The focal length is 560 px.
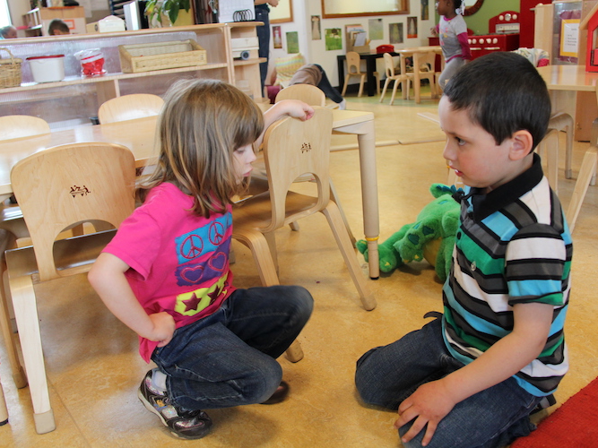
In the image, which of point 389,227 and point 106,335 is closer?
point 106,335

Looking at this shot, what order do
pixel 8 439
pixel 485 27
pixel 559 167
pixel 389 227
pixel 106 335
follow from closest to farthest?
pixel 8 439, pixel 106 335, pixel 389 227, pixel 559 167, pixel 485 27

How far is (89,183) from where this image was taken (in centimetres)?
127

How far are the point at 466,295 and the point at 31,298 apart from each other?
3.14ft

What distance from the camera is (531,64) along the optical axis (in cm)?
97

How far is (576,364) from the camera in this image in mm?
1393

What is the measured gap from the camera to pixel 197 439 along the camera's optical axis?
4.14 ft

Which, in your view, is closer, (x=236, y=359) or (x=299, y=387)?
(x=236, y=359)

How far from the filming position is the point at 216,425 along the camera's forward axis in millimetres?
1306

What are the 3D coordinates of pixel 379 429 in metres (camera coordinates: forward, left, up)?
(1.24, -0.18, -0.45)

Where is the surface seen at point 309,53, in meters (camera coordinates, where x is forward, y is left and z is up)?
(7.61, -0.15, 2.32)

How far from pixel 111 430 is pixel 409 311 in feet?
2.98

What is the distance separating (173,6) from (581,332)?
118 inches

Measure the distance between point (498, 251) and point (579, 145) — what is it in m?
3.17

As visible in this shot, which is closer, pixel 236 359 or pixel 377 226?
pixel 236 359

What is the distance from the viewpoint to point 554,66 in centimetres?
302

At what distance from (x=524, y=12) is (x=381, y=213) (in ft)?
15.4

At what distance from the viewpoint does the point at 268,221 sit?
5.26 ft

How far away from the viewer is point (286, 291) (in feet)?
4.42

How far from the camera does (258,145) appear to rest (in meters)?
1.51

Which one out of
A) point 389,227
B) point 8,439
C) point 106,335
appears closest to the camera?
point 8,439

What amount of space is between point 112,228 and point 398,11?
23.9 ft

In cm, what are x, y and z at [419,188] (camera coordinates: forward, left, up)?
(298, -64, 19)
